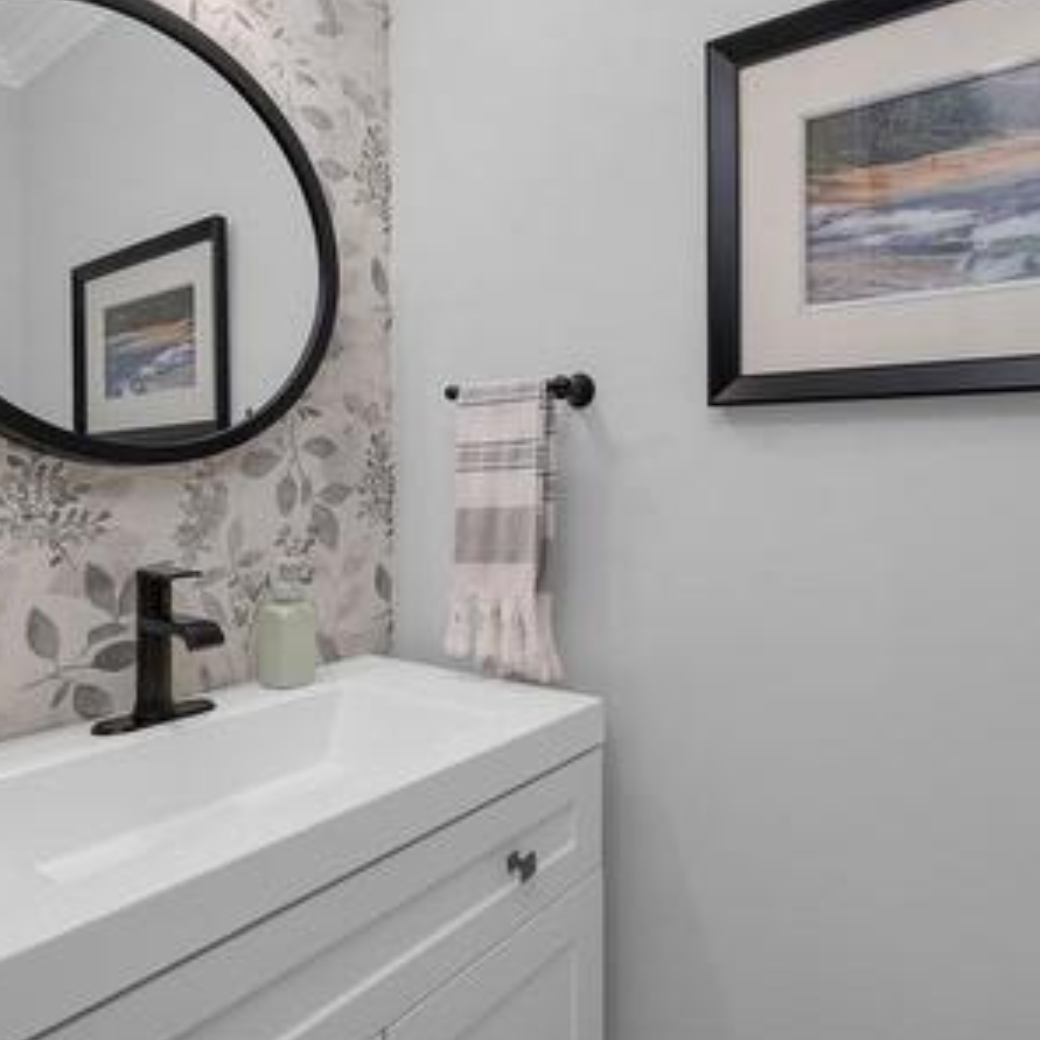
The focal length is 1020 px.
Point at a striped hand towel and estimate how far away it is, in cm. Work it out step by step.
Position in the image: (502, 530)
Endpoints: (502, 383), (502, 674)
Apparent span = 674 - 383 = 291 px
True span ~ 35.2 cm
Distance = focal length * true span / apparent span = 1020 * 35.2 / 291 = 123.4 cm
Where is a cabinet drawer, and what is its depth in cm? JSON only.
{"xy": [369, 933], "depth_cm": 87.0}
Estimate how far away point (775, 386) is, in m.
1.084
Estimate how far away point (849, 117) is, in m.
1.050
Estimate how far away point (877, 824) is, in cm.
105.4
